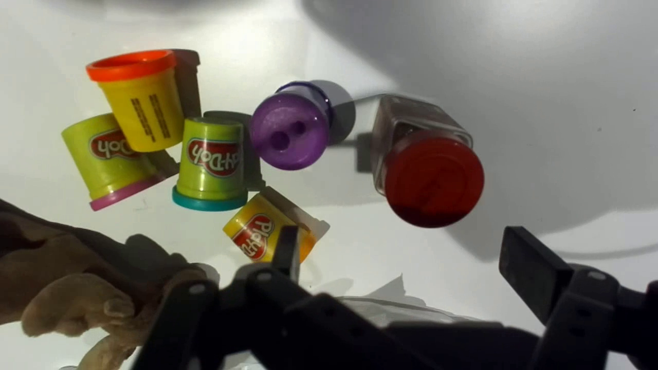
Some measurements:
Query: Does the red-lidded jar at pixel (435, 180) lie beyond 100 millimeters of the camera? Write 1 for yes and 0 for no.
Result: 1
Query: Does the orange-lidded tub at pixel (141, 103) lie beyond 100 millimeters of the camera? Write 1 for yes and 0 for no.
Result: 1
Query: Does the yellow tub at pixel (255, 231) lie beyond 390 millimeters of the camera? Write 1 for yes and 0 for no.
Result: 0
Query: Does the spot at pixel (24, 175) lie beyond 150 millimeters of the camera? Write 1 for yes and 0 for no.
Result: 1
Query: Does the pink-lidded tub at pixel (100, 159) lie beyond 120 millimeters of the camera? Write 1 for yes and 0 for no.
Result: 1
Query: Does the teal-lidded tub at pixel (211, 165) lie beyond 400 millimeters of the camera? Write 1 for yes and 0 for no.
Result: 0
